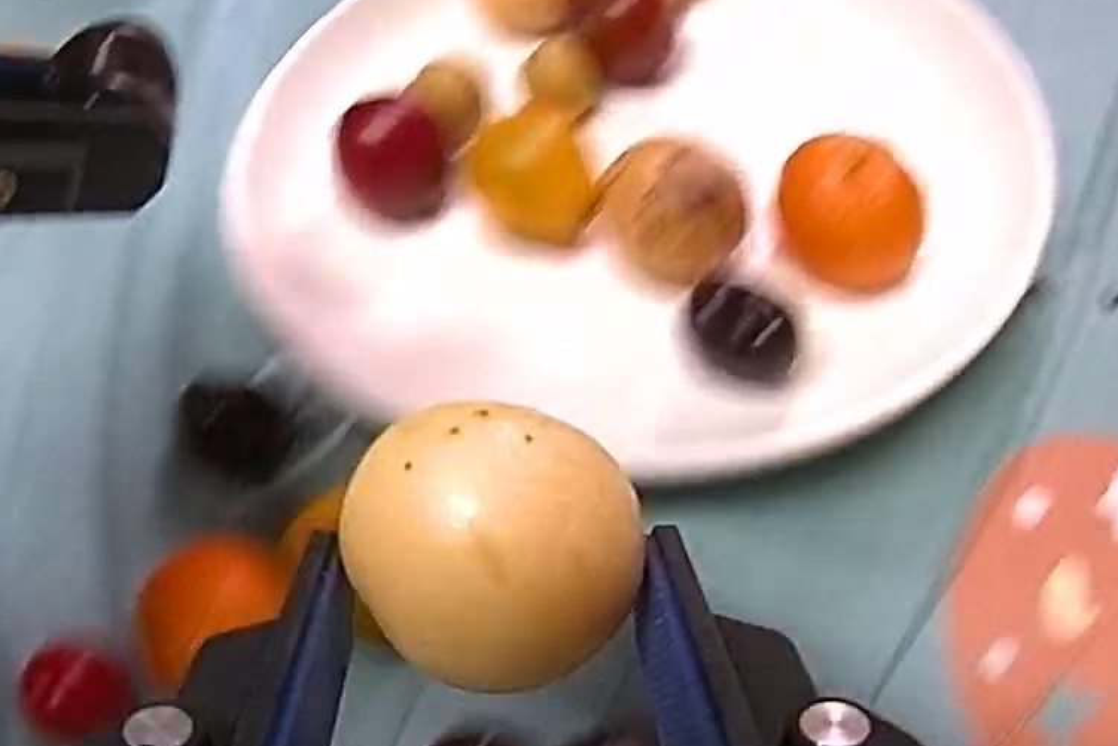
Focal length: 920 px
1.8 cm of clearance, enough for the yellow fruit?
no
